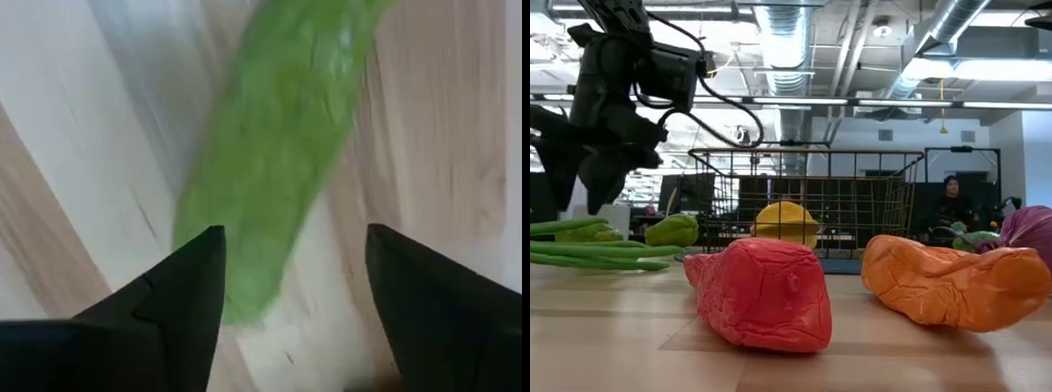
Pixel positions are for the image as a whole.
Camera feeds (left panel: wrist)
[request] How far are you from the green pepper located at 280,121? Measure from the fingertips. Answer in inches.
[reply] 1.9 inches
